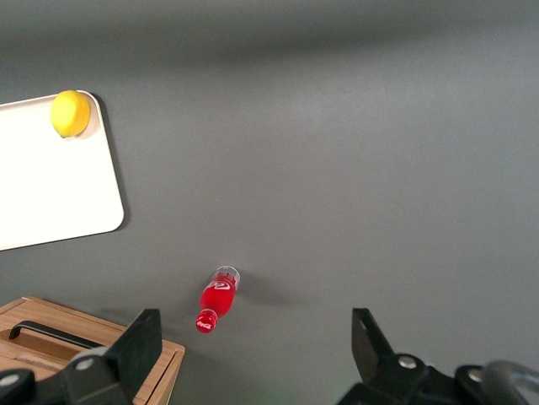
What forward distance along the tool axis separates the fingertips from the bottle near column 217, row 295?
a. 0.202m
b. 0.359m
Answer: b
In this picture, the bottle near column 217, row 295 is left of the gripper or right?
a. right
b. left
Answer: b
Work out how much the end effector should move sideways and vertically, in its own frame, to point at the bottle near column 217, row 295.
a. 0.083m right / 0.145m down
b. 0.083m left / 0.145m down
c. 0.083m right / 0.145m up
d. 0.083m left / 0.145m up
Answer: b
